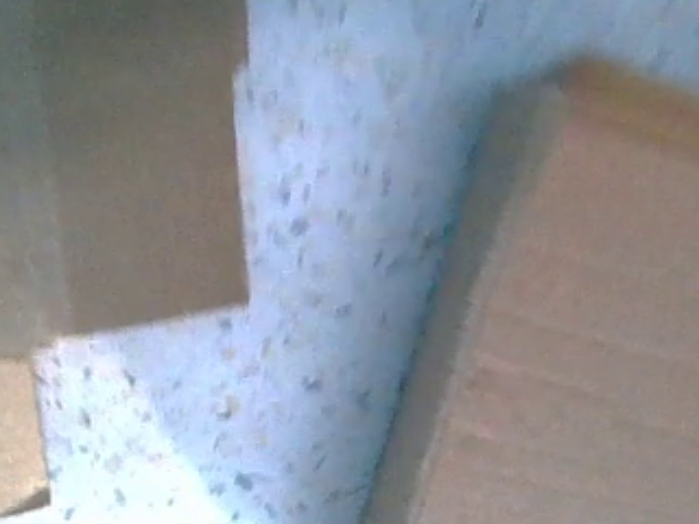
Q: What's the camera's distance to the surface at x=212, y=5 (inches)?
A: 6.8
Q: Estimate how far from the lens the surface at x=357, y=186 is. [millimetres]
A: 184
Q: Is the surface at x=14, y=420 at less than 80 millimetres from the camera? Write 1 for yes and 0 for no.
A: 0
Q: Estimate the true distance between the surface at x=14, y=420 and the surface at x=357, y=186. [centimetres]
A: 8.5
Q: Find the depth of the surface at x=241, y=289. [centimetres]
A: 18.1
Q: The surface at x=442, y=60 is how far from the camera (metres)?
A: 0.184
